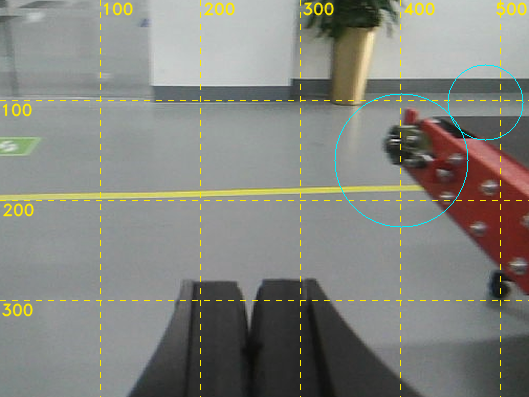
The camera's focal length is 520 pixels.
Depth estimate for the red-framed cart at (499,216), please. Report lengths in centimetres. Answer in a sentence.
The red-framed cart at (499,216) sits 68cm from the camera.
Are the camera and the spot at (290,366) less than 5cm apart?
No.
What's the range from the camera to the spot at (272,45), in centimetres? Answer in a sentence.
Relative to the camera, the spot at (272,45) sits at a depth of 338cm.
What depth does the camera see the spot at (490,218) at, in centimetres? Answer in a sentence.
Seen from the camera, the spot at (490,218) lies at a depth of 70cm.
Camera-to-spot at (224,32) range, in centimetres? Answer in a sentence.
The spot at (224,32) lies at roughly 331cm from the camera.
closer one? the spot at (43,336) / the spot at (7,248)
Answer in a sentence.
Of the spot at (43,336) and the spot at (7,248), the camera is closer to the spot at (43,336).
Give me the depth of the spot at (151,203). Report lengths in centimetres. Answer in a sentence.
The spot at (151,203) has a depth from the camera of 211cm.
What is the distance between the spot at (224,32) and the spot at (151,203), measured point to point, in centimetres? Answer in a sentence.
As the crow flies, the spot at (224,32) to the spot at (151,203) is 163cm.
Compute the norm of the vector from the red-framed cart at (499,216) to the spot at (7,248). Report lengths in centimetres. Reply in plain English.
Straight-line distance, the red-framed cart at (499,216) to the spot at (7,248): 160cm.
